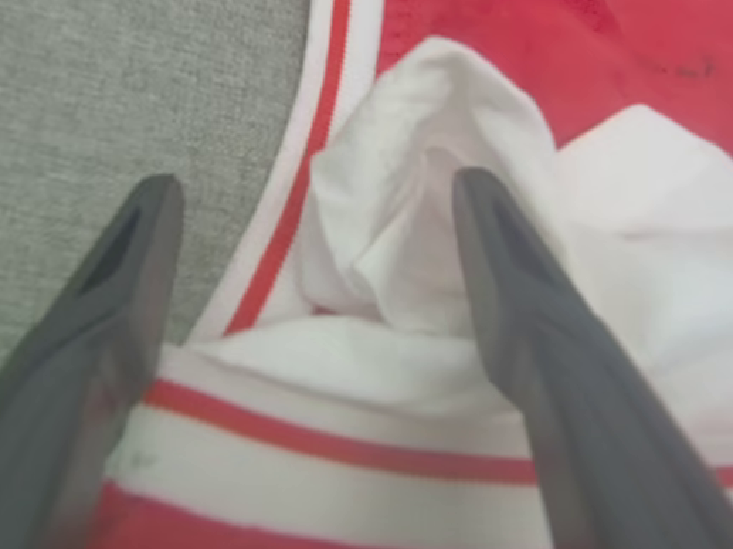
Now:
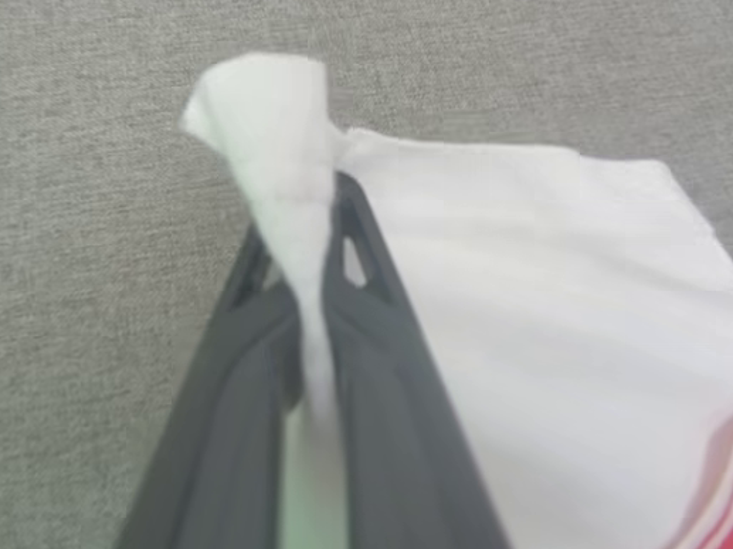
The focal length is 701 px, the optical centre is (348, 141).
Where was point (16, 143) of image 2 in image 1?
out of view
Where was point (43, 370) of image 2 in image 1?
out of view
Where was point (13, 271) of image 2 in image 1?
out of view
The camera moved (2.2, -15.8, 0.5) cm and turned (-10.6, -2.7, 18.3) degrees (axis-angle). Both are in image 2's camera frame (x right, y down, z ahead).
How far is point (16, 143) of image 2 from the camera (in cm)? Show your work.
Same point in image 1: out of view, so can't triangulate
Depth by eye ≈ 18.1 cm
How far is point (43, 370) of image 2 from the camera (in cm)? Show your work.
Same point in image 1: out of view, so can't triangulate
Depth by eye ≈ 15.8 cm
